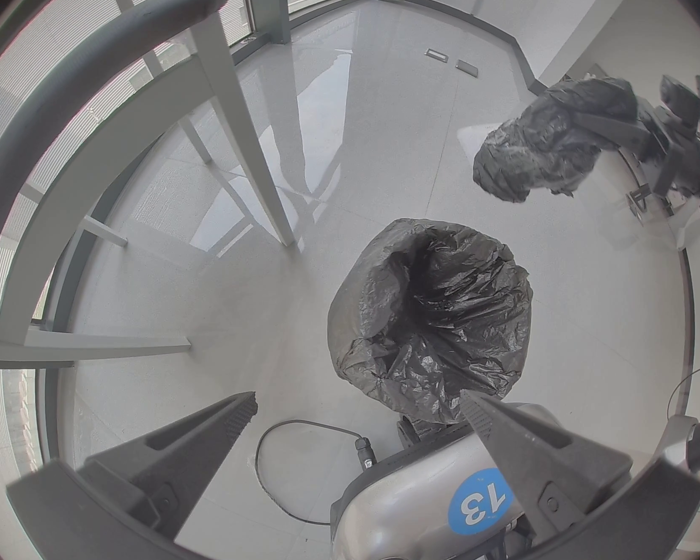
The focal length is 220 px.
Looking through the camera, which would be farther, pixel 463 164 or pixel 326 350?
pixel 463 164

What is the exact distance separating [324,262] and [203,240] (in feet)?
0.98

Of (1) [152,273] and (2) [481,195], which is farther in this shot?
(2) [481,195]

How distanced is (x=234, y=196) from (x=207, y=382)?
1.451 ft

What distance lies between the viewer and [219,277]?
44.4 cm

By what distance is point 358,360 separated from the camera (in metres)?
0.21

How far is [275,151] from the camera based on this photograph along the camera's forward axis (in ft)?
1.74

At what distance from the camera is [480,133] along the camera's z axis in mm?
630

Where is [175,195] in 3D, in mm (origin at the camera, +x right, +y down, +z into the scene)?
(-472, -235, 477)

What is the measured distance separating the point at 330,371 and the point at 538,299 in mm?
605

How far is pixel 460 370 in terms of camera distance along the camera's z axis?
0.25 m

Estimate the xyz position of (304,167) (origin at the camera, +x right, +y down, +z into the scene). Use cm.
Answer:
(-11.7, -29.2, 52.6)

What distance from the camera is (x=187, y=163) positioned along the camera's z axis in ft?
1.64

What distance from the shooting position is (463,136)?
2.007 ft

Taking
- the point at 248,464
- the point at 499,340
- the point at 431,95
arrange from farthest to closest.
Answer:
the point at 431,95 → the point at 248,464 → the point at 499,340

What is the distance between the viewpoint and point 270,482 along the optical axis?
0.35 meters

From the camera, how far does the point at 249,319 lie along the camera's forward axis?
1.415 feet

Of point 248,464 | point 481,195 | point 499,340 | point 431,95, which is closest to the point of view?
point 499,340

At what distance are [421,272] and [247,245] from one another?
0.38m

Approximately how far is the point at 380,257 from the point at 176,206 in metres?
0.57

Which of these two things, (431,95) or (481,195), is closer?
(481,195)

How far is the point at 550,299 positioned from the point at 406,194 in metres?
0.53

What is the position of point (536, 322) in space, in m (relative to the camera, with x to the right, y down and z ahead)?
(0.526, 0.116, 0.491)
